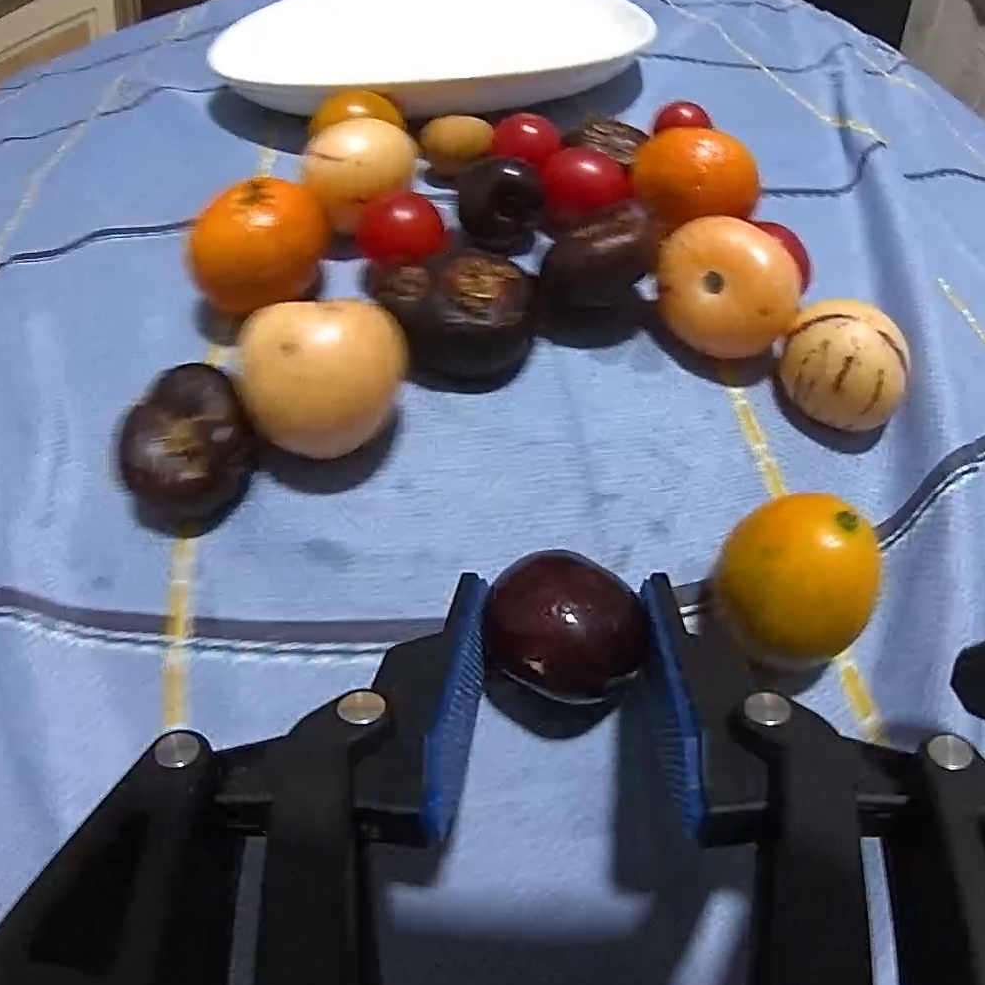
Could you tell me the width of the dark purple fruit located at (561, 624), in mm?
Maybe 30 millimetres.
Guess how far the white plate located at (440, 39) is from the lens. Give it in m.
Roughly 0.320 metres from the viewpoint.
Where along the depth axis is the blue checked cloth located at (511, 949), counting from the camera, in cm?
8.9 centimetres, roughly.
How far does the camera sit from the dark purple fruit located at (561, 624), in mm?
It's roughly 102 millimetres from the lens.
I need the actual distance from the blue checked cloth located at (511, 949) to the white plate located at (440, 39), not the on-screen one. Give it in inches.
My estimate is 16.8 inches.
